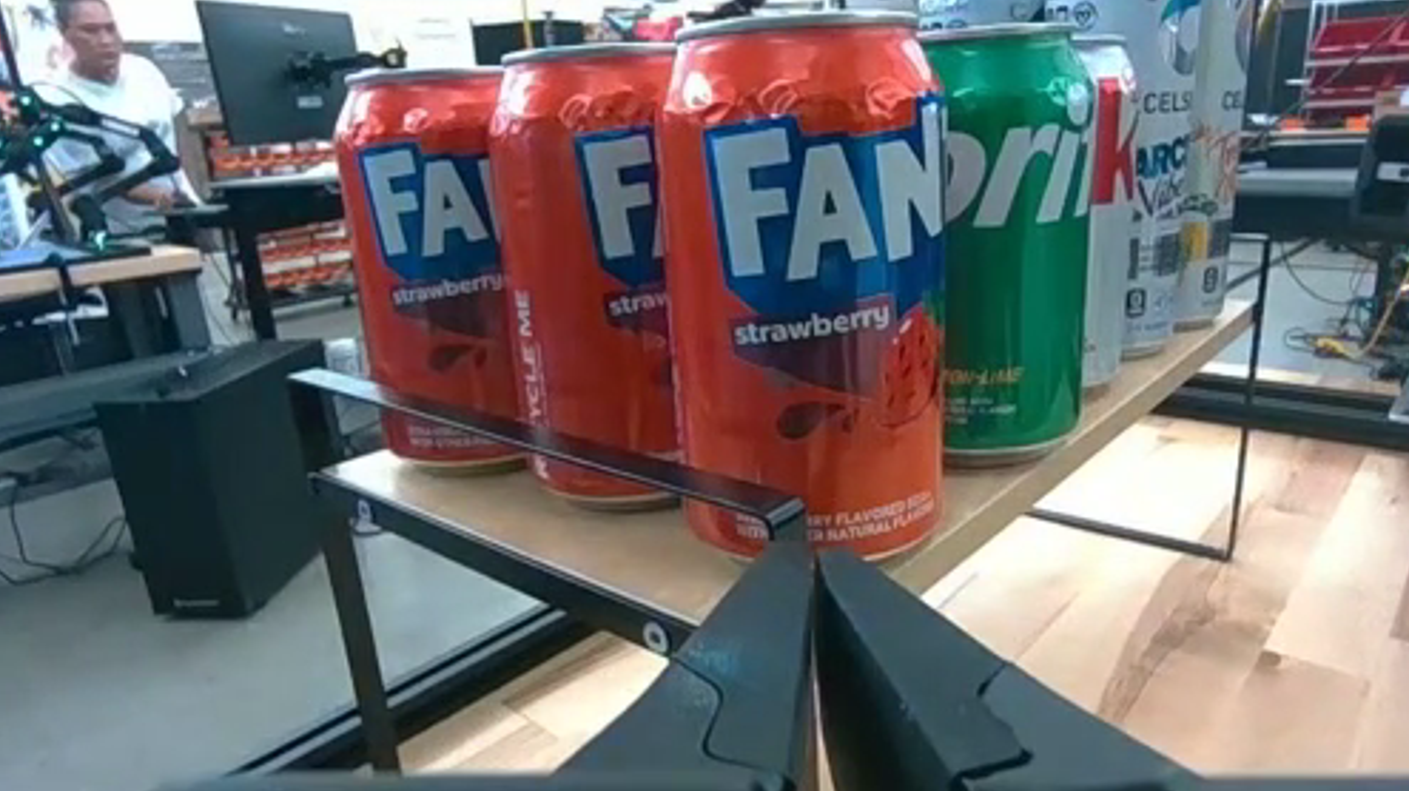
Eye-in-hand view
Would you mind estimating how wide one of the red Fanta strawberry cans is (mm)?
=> 58 mm wide.
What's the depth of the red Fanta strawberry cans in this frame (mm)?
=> Looks like 189 mm.
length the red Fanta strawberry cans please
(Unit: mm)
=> 100 mm, roughly.
